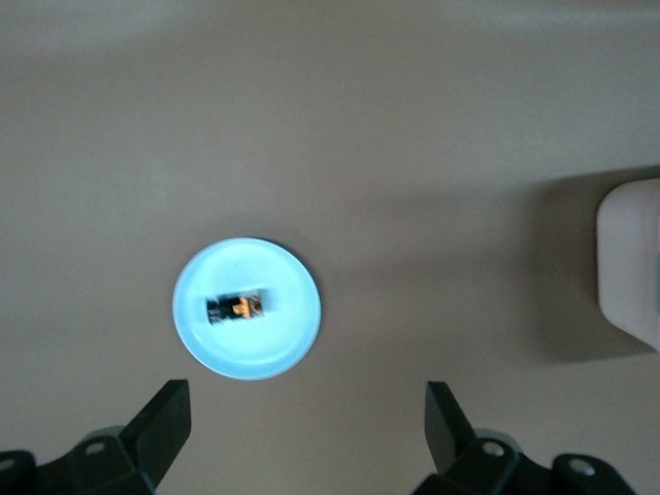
- Please determine how far apart the spot at x=302, y=185 and the plate at x=279, y=350 are. In centimeters, please.
- Approx. 21.8 cm.
- Give me the depth of the spot at x=302, y=185. In centimeters, please.
- Approx. 50.4 cm.
- How far off is the plate at x=279, y=350 from whoever took this picture, in centimeters?
- Approx. 52.8 cm.
- Determine whether the spot at x=447, y=278 is positioned at a distance of less than 40 cm from the camera.
- No.
- How far into the scene is the spot at x=71, y=264, counting from the camera, in centimeters?
- Approx. 50.8 cm.
- What is the Euclidean distance between the spot at x=246, y=37 and the spot at x=414, y=366, in centimeters?
- Approx. 47.0 cm.
- Measure the straight-line distance from the spot at x=447, y=278 to the spot at x=23, y=183. In centimeters, please.
- Approx. 55.0 cm.
- Estimate the distance between the camera and the spot at x=414, y=366. In centimeters, please.
- Approx. 54.4 cm.
